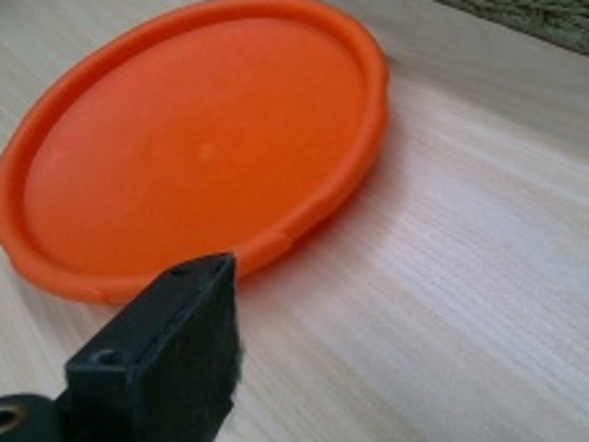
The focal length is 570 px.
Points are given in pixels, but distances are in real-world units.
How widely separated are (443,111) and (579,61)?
0.176ft

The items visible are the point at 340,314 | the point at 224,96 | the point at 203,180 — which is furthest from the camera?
the point at 224,96

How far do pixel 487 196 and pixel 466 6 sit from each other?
0.099 meters

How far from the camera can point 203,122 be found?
9.47 inches

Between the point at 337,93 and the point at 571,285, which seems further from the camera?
the point at 337,93

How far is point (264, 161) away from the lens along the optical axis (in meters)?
0.217

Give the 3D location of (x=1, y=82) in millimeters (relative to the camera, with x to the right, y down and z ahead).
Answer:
(-153, -73, 331)

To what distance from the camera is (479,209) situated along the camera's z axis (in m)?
0.175

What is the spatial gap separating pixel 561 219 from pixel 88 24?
0.284 m

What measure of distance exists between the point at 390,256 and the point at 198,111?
0.365ft

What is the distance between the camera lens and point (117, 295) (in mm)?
190

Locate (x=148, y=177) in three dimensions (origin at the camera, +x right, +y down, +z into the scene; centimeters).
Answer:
(-5.4, -1.6, 23.0)

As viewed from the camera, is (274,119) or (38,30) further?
(38,30)

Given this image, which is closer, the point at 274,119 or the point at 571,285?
the point at 571,285

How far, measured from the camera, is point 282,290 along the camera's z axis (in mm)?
183

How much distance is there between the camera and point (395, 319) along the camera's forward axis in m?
0.163

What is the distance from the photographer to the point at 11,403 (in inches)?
2.64

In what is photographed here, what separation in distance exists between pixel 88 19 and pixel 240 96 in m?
0.153

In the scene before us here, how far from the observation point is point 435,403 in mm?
144

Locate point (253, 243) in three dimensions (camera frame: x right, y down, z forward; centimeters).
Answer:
(-1.2, 0.7, 17.8)

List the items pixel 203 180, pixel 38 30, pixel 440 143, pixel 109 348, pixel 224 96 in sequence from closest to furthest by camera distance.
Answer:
pixel 109 348 → pixel 440 143 → pixel 203 180 → pixel 224 96 → pixel 38 30

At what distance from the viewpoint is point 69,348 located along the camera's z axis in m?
0.198

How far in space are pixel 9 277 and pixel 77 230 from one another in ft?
0.117
